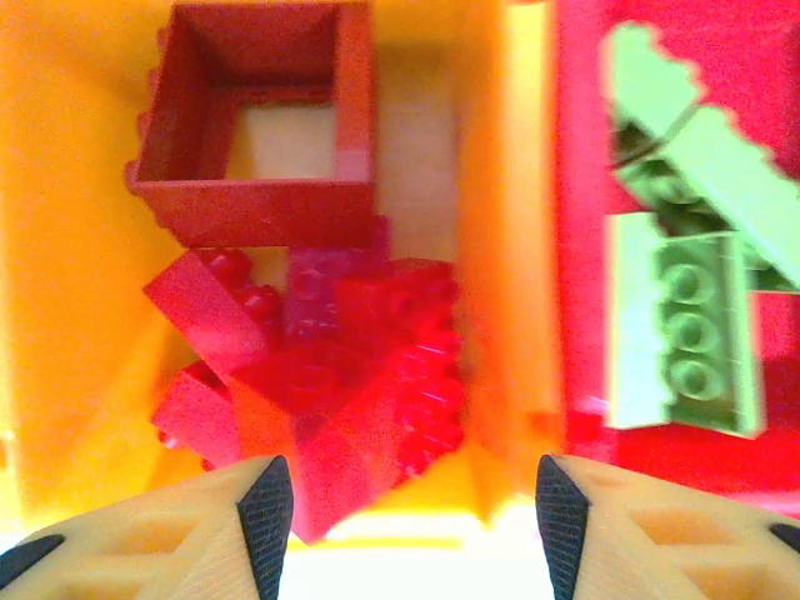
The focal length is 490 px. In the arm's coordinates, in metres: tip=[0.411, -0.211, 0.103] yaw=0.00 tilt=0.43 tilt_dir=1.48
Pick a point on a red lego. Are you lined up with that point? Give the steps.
Red lego: pixel (234, 56)
Spot straight below the gripper: (406, 420)
Offset right in the picture ≈ -0.051 m
Offset up in the picture ≈ 0.110 m
Picture right, in the arm's axes = (cos(yaw), sin(yaw)) = (cos(0.00), sin(0.00)) = (1.000, 0.000)
Picture up, in the arm's axes = (-sin(yaw), cos(yaw)) = (0.000, 1.000)
Move = offset right × picture right + offset up × picture up = -0.051 × (1.000, 0.000) + 0.110 × (0.000, 1.000) = (-0.051, 0.110) m
New position = tip + move = (0.411, -0.211) + (-0.051, 0.110) = (0.360, -0.101) m
Length of the move = √((-0.051)² + 0.110²) = 0.121 m
Lined up (within 0.02 m)? 0.121 ≥ 0.02, so no
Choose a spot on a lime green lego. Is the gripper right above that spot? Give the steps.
Lime green lego: pixel (684, 365)
Spot straight below the gripper: (406, 420)
Offset right in the picture ≈ 0.084 m
Offset up in the picture ≈ 0.012 m
Picture right, in the arm's axes = (cos(yaw), sin(yaw)) = (cos(0.00), sin(0.00)) = (1.000, 0.000)
Picture up, in the arm's axes = (-sin(yaw), cos(yaw)) = (0.000, 1.000)
Move = offset right × picture right + offset up × picture up = 0.084 × (1.000, 0.000) + 0.012 × (0.000, 1.000) = (0.084, 0.012) m
New position = tip + move = (0.411, -0.211) + (0.084, 0.012) = (0.495, -0.199) m
Length of the move = √(0.084² + 0.012²) = 0.085 m
Lined up (within 0.02 m)? 0.085 ≥ 0.02, so no
